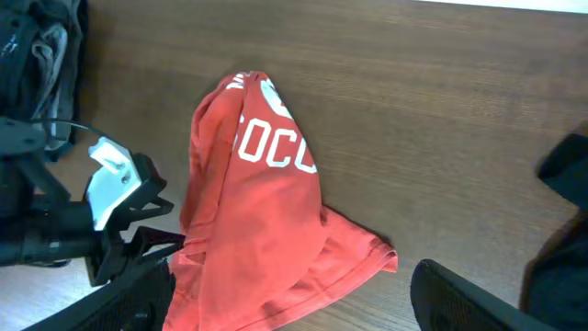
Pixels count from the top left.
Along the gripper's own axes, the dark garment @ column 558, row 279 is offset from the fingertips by 27.6 cm right, 16.5 cm down and 16.0 cm forward.
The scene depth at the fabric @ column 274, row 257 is 36.1 cm.
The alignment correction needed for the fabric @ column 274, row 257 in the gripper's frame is 2.2 cm left and 18.2 cm down.
